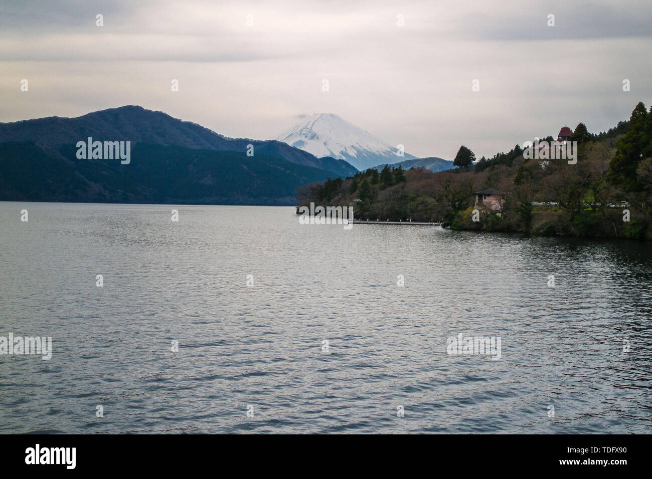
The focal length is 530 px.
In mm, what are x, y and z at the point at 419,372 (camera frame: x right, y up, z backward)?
(3924, -5565, -22156)

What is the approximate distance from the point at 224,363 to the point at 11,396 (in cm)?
794

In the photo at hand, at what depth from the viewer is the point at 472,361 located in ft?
77.9

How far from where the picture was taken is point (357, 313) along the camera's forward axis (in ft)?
111

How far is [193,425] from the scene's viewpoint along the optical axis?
1667 cm

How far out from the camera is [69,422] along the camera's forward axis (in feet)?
55.0

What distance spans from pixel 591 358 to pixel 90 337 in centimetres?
2413

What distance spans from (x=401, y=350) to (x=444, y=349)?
207 centimetres

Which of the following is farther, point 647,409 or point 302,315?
point 302,315

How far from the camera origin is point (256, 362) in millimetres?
23078

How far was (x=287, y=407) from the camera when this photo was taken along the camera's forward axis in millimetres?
18219

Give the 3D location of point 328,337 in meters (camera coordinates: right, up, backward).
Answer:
(0.12, -5.12, -27.56)

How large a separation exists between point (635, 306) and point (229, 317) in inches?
1086

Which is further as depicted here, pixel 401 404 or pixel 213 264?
pixel 213 264

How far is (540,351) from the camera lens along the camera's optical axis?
25.4m

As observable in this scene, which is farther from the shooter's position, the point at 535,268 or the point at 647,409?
the point at 535,268

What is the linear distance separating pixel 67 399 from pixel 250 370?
6842mm

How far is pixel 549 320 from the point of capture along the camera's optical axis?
3209cm

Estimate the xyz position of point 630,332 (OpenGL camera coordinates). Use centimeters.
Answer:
(1667, -512, -2894)

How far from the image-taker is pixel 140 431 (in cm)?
1628

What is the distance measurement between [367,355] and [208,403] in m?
8.42
